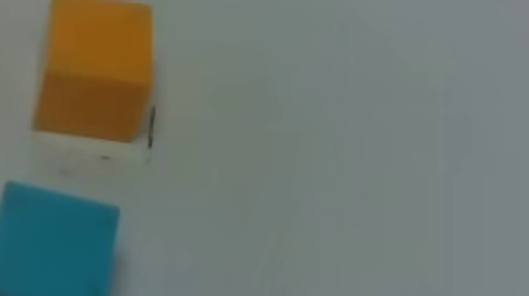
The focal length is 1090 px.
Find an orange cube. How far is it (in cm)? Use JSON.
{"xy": [97, 65], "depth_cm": 40.7}
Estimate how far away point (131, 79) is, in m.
0.408
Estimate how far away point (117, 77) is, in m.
0.406
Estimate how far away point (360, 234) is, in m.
0.452
